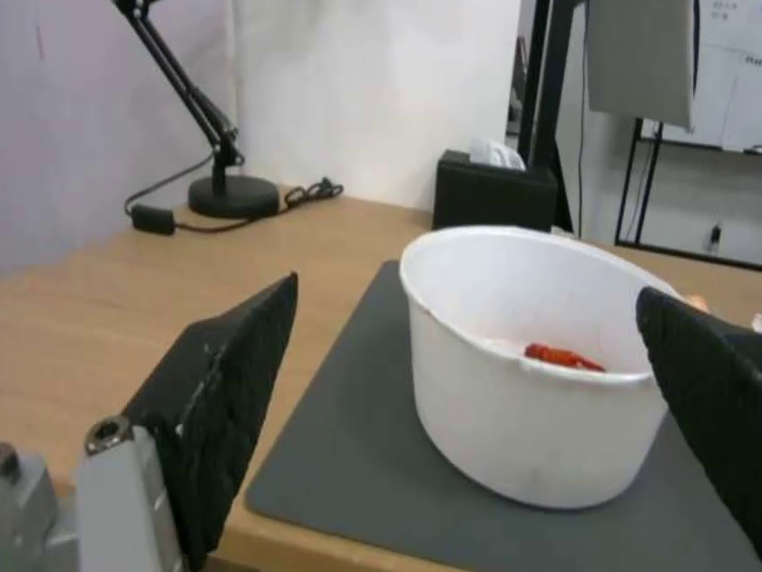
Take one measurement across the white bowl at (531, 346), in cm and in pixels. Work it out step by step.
True size ≈ 21.7 cm
Edge pixels: (518, 500), (541, 234)
Size in pixels = √((541 − 518)² + (500 − 234)²) = 267 px
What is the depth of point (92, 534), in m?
0.061
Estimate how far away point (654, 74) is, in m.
1.678
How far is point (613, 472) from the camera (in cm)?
30.0
